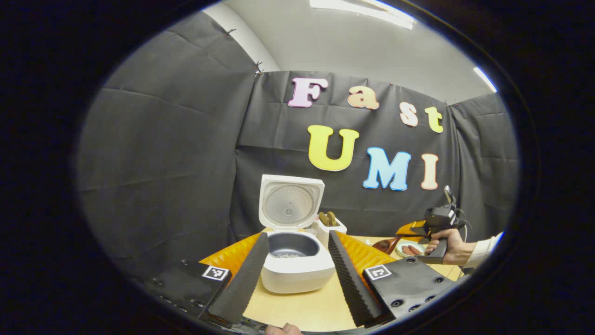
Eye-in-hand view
- Taking the open rice cooker at (x=295, y=251) as the closer one, how much farther is pixel (x=250, y=114)?
[A] 51.9 cm
[B] 94.9 cm
[C] 28.4 cm
[D] 173.6 cm
- A
- If I'm looking through this camera, how far away is pixel (x=340, y=142)?
[A] 64.2 cm
[B] 41.3 cm
[C] 155.4 cm
[D] 99.9 cm
- D
- I'm wondering how far pixel (x=301, y=155) is from the open rice cooker at (x=295, y=251).
[A] 70.3 cm
[B] 45.9 cm
- A
- Judge whether pixel (x=420, y=164) lies more than 40 cm away from the camera.
[A] Yes
[B] No
- A
- Please report the distance between the lens and pixel (x=228, y=95).
[A] 43.1 cm
[B] 85.9 cm
- B
- Pixel (x=322, y=94) — depth?
[A] 103.3 cm
[B] 57.0 cm
[C] 17.4 cm
[D] 31.5 cm
- A
- How much distance separates the camera from pixel (x=405, y=131)?
[A] 91.0 cm
[B] 146.1 cm
- A
- Range to pixel (x=301, y=155)?
[A] 155.4 cm
[B] 235.1 cm
[C] 102.7 cm
- C
